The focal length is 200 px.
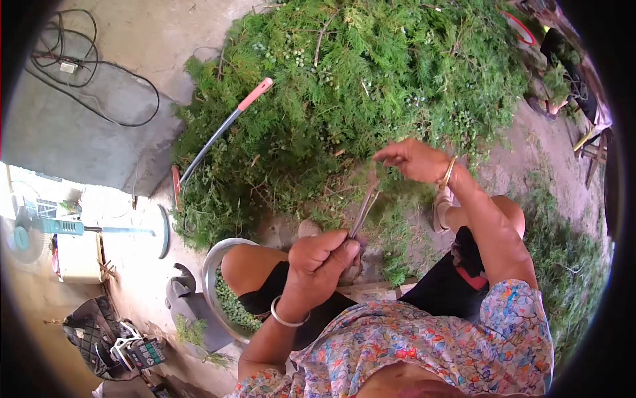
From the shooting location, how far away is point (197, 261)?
3.211 ft

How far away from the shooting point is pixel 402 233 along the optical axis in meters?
0.672

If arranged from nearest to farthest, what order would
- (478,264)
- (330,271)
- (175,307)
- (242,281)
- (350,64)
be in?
(330,271) → (478,264) → (242,281) → (350,64) → (175,307)

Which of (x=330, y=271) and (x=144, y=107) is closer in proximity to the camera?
(x=330, y=271)

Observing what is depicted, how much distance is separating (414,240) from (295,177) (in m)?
0.517

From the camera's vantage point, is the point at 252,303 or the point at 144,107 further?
the point at 144,107

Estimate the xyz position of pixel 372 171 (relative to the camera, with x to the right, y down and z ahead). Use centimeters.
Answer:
(24.0, -7.3, 75.2)

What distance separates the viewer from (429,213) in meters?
0.648

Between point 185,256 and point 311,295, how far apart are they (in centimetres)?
114.7

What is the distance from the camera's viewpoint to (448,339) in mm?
175

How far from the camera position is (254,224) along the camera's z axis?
34.74 inches

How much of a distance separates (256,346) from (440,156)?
0.401 meters

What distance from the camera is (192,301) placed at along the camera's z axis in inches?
27.98

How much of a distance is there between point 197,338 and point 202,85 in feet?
3.389

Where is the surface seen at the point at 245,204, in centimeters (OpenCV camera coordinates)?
(-28.6, 6.0, 87.9)

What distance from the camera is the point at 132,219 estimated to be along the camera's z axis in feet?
4.514

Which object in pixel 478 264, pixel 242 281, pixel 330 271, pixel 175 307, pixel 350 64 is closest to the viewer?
pixel 330 271

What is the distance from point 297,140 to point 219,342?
2.935 ft

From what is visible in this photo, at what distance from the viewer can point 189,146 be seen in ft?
2.702

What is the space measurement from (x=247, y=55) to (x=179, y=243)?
3.647ft

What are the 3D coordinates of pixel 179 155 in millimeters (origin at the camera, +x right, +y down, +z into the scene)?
(-633, -173, 837)

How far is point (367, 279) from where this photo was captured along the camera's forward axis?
2.263 ft

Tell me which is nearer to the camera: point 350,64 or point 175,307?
point 350,64
